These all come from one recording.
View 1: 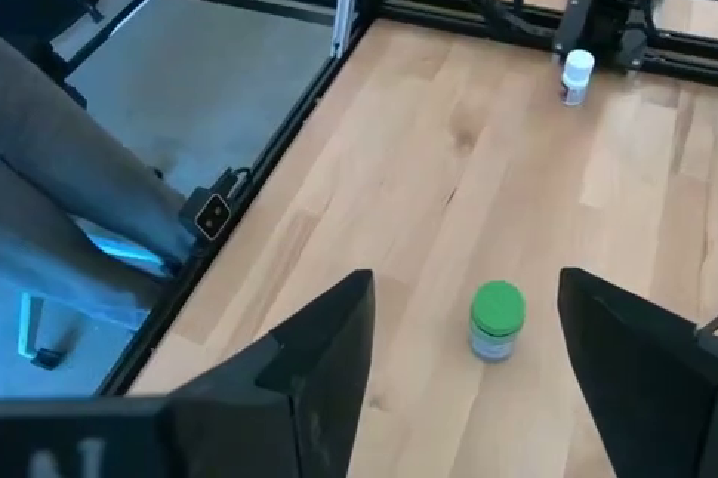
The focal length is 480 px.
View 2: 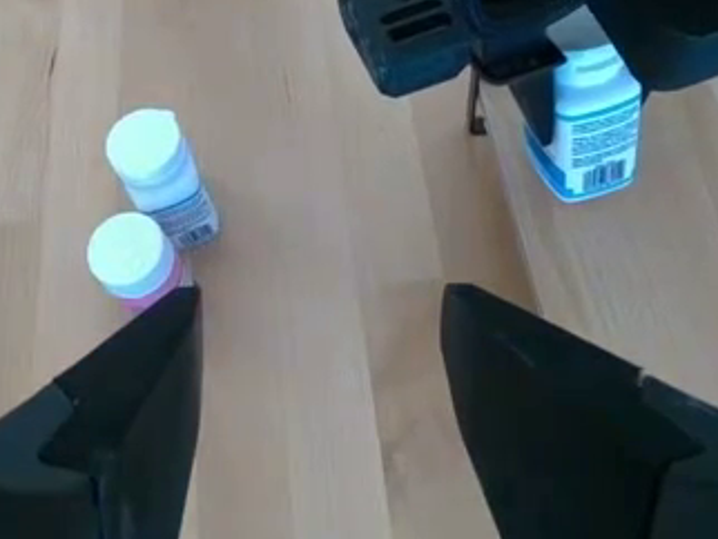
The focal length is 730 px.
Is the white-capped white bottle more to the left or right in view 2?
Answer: Left
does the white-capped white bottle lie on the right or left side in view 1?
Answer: Right
